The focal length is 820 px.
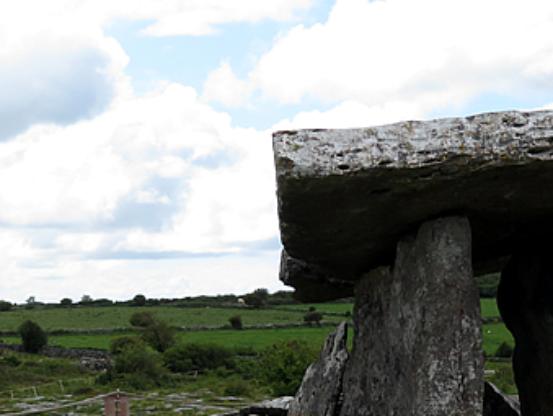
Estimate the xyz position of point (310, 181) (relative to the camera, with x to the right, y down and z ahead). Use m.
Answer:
(0.45, -0.33, 10.83)

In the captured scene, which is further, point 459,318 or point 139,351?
point 139,351

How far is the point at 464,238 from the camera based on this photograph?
12.4 m

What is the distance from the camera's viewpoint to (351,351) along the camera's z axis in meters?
15.6

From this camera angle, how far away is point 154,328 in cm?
7400

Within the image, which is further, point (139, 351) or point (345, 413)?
point (139, 351)

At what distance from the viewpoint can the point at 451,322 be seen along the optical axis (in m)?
11.9

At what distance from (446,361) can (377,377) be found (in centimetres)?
192

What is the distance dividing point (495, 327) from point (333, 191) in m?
66.9

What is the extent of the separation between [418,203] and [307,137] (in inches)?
84.3

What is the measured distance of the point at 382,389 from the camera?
13.2 m

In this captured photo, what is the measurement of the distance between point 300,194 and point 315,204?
0.52 metres

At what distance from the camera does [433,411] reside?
11.6 metres

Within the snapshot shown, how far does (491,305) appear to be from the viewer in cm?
7404

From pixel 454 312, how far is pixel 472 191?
177 centimetres

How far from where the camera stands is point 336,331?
58.6ft

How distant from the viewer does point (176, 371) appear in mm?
58686

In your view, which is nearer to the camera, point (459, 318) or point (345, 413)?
point (459, 318)

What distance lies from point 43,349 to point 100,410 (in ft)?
115

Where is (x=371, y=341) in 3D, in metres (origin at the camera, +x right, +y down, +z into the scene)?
(1.65, 2.35, 14.37)

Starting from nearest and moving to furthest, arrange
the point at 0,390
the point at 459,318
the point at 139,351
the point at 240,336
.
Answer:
the point at 459,318 < the point at 0,390 < the point at 139,351 < the point at 240,336

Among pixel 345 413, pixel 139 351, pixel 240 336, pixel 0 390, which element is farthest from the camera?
pixel 240 336

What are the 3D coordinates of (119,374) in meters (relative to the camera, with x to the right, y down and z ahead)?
(-9.96, 10.62, 51.80)
